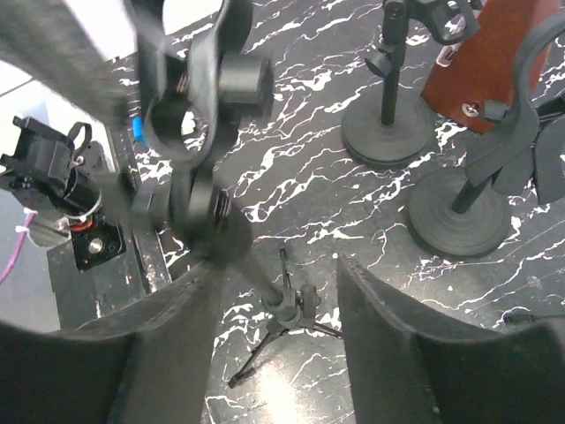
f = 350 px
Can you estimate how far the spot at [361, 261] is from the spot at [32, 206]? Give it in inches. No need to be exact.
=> About 16 in, straight-line.
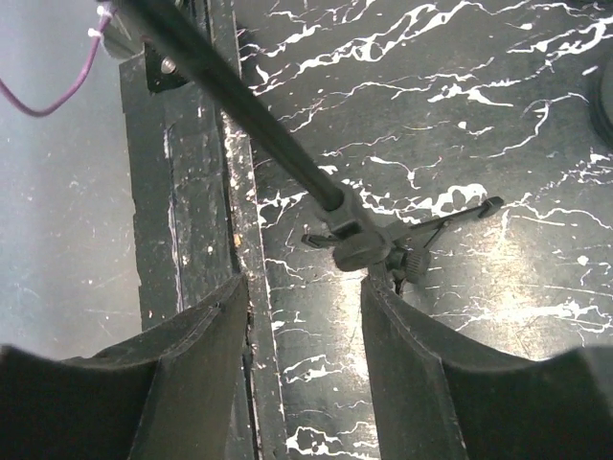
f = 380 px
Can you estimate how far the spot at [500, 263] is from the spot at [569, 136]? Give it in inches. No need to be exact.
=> About 4 in, straight-line.
